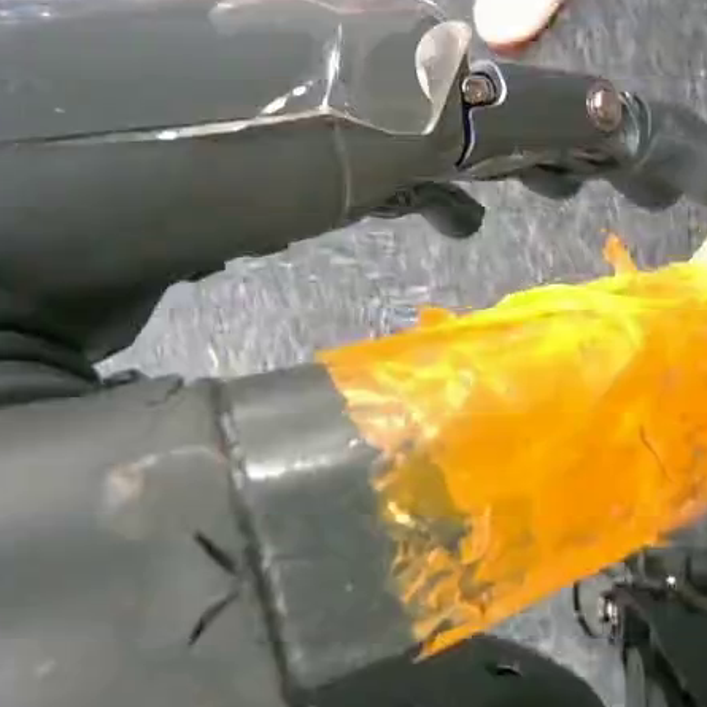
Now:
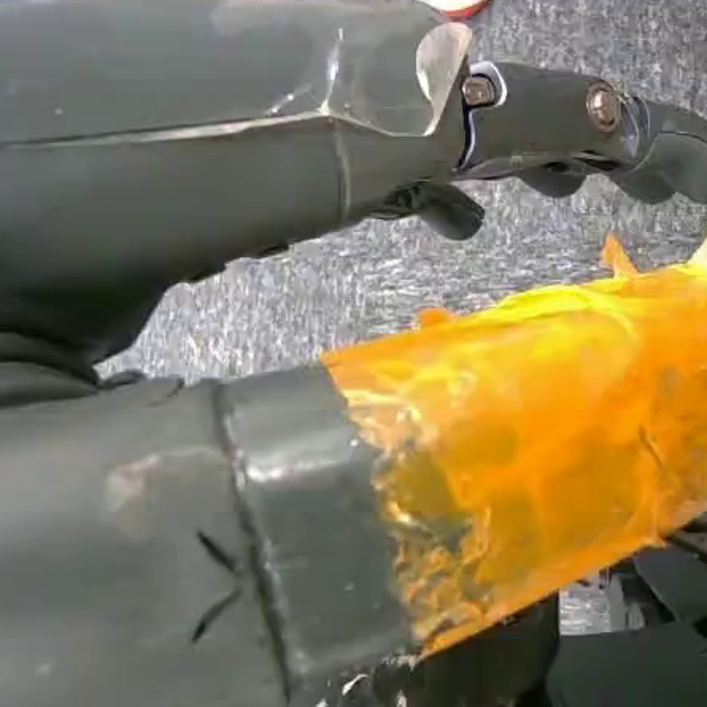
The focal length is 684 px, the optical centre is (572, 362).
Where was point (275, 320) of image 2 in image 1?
[297, 336]
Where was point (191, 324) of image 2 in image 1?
[212, 335]
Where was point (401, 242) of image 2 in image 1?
[428, 269]
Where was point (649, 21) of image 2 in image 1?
[698, 68]
